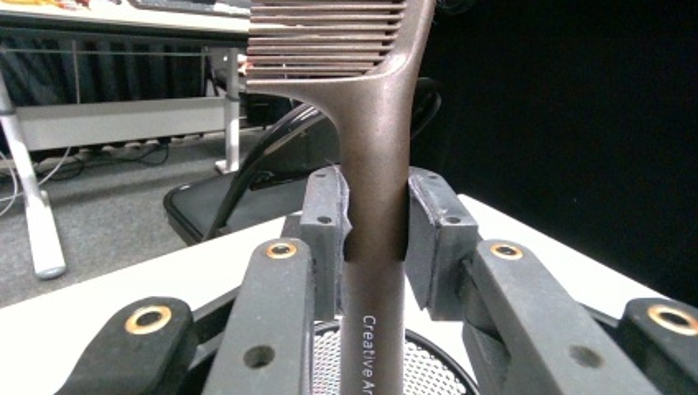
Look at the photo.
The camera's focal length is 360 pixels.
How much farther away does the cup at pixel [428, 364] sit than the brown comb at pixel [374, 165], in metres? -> approx. 0.052 metres
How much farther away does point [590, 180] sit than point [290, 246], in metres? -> approx. 0.848 metres
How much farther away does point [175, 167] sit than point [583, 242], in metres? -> approx. 0.809 metres
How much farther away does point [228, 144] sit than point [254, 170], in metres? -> approx. 1.132 metres
